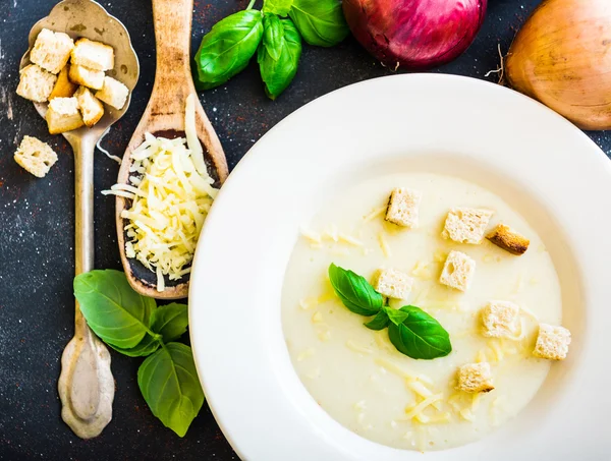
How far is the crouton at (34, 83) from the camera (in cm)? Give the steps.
Edge pixels: (19, 72), (54, 86)
True size: about 2.1 cm
Size in the image = sqrt((54 - 19)^2 + (86 - 72)^2) = 38 px
Focal length: about 800 px
Depth = focal length * true size / size in the image = 800 * 2.1 / 38 = 44.2 cm
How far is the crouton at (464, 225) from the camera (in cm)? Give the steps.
Edge pixels: (443, 225), (488, 225)
True size: about 2.3 cm
Size in the image = 488 - 443 = 45 px
Depth = focal length * true size / size in the image = 800 * 2.3 / 45 = 40.9 cm
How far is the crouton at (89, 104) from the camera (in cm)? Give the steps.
Edge pixels: (79, 86), (92, 126)
True size: about 2.3 cm
Size in the image = sqrt((92 - 79)^2 + (126 - 86)^2) = 42 px
Depth = focal length * true size / size in the image = 800 * 2.3 / 42 = 43.8 cm
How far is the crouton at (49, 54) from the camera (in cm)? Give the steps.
Edge pixels: (63, 32), (46, 71)
True size: about 2.3 cm
Size in the image = sqrt((63 - 46)^2 + (71 - 32)^2) = 43 px
Depth = focal length * true size / size in the image = 800 * 2.3 / 43 = 42.8 cm
